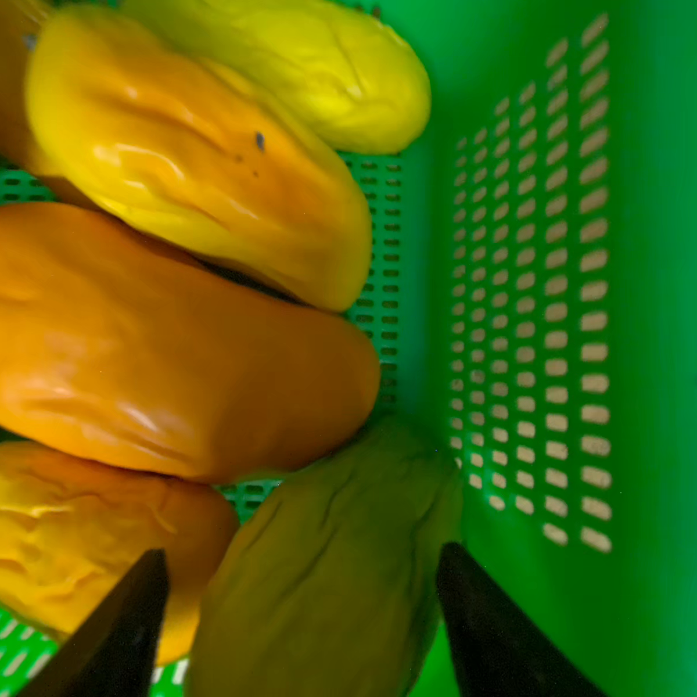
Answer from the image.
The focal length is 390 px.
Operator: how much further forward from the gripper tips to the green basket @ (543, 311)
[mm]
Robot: 45
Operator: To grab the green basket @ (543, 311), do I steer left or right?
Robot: right
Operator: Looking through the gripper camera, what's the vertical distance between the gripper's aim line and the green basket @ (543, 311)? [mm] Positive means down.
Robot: -45
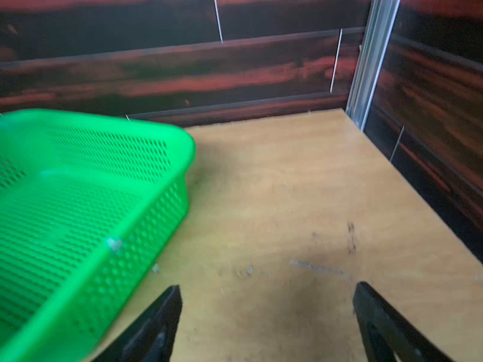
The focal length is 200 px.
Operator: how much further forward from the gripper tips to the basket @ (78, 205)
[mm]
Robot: 189
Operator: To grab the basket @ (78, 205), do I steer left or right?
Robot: left
